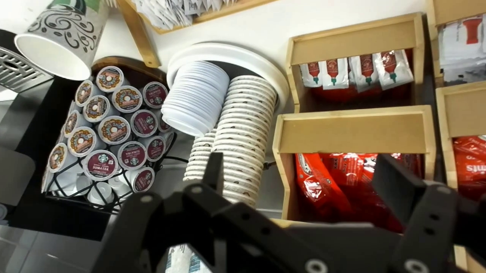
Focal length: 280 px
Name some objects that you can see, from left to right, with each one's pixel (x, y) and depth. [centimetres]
1. coffee pod: [60, 159]; 44.9 cm
2. coffee pod: [75, 120]; 47.3 cm
3. coffee pod: [83, 140]; 45.0 cm
4. coffee pod: [87, 90]; 49.5 cm
5. coffee pod: [98, 107]; 47.5 cm
6. coffee pod: [100, 165]; 44.5 cm
7. coffee pod: [100, 189]; 48.6 cm
8. coffee pod: [109, 78]; 49.9 cm
9. coffee pod: [112, 130]; 46.6 cm
10. coffee pod: [127, 99]; 49.2 cm
11. coffee pod: [142, 179]; 48.8 cm
12. coffee pod: [144, 123]; 49.8 cm
13. coffee pod: [154, 93]; 52.3 cm
14. coffee pod: [155, 146]; 51.6 cm
15. coffee pod: [163, 127]; 53.8 cm
16. white sugar packet: [334, 74]; 39.2 cm
17. white sugar packet: [363, 68]; 35.8 cm
18. white sugar packet: [392, 67]; 33.3 cm
19. wooden box: [404, 32]; 31.4 cm
20. wooden box: [409, 129]; 26.9 cm

